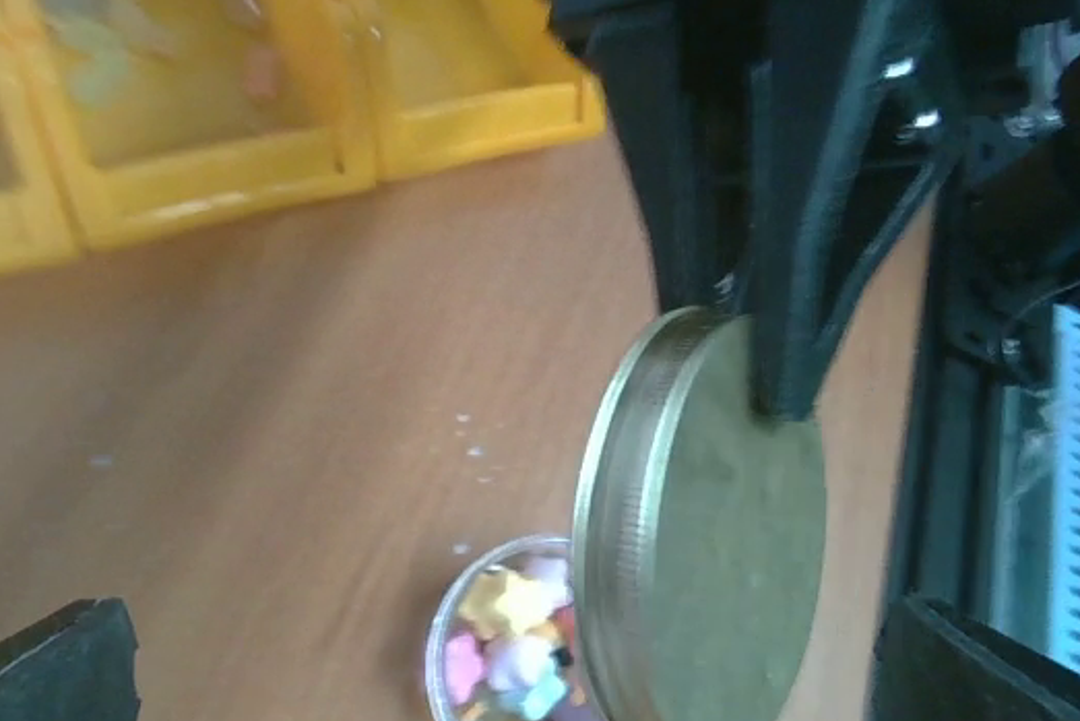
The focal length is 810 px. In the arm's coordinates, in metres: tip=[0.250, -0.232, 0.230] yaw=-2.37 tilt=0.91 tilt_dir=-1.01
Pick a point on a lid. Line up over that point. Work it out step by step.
Lid: at (699, 525)
Spot straight below the gripper: (342, 712)
Offset right in the image ≈ 0.039 m
Offset up in the image ≈ 0.022 m
Image right, in the arm's axes = (cos(yaw), sin(yaw)) = (cos(-2.37), sin(-2.37)) = (-0.717, -0.697)
Image up, in the arm's axes = (-sin(yaw), cos(yaw)) = (0.697, -0.717)
Move = offset right × image right + offset up × image up = 0.039 × (-0.717, -0.697) + 0.022 × (0.697, -0.717) = (-0.013, -0.043) m
Goal = tip + move = (0.250, -0.232) + (-0.013, -0.043) = (0.237, -0.275) m
Distance to move = √((-0.013)² + (-0.043)²) = 0.045 m
Lined up before moving (within 0.02 m)? 0.045 ≥ 0.02, so no
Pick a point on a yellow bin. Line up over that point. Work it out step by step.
Yellow bin: at (304, 153)
Spot straight below the gripper: (342, 712)
Offset right in the image ≈ -0.038 m
Offset up in the image ≈ 0.207 m
Image right, in the arm's axes = (cos(yaw), sin(yaw)) = (cos(-2.37), sin(-2.37)) = (-0.717, -0.697)
Image up, in the arm's axes = (-sin(yaw), cos(yaw)) = (0.697, -0.717)
Move = offset right × image right + offset up × image up = -0.038 × (-0.717, -0.697) + 0.207 × (0.697, -0.717) = (0.172, -0.122) m
Goal = tip + move = (0.250, -0.232) + (0.172, -0.122) = (0.422, -0.354) m
Distance to move = √(0.172² + (-0.122)²) = 0.211 m
Lined up before moving (within 0.02 m)? 0.211 ≥ 0.02, so no
